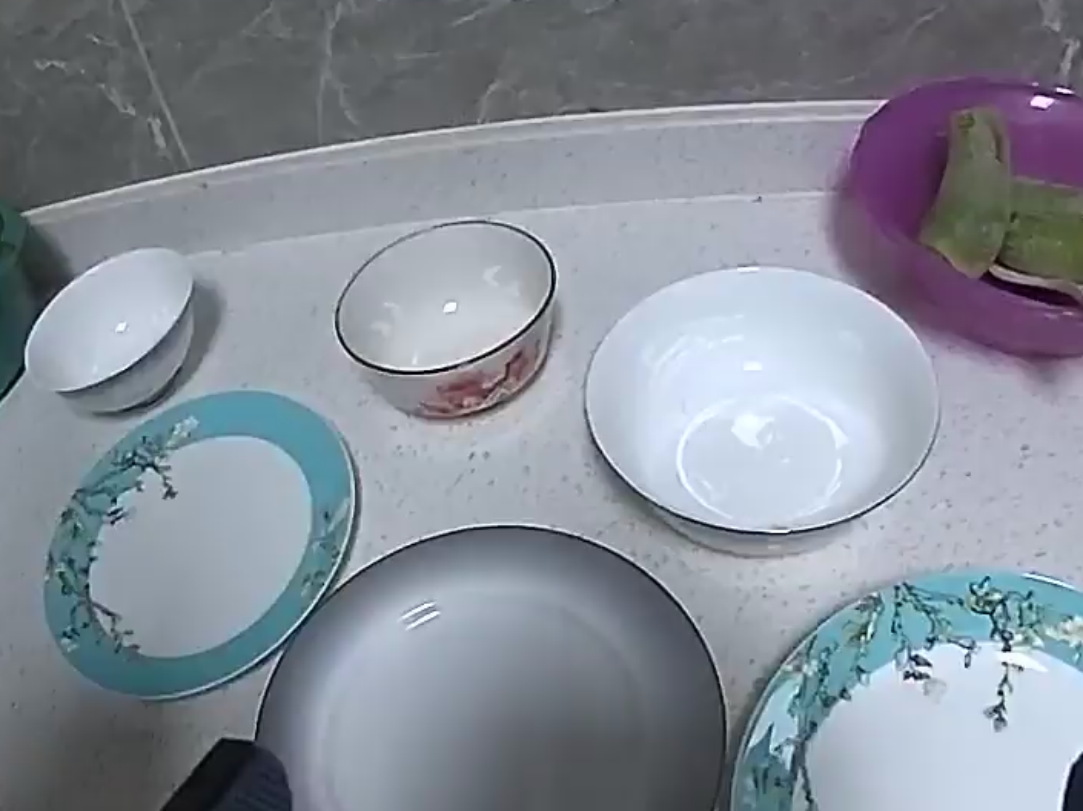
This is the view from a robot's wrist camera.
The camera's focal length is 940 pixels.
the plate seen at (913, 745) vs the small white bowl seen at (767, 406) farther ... small white bowl
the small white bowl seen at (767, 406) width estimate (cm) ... 16
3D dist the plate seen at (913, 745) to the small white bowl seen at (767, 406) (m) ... 0.20
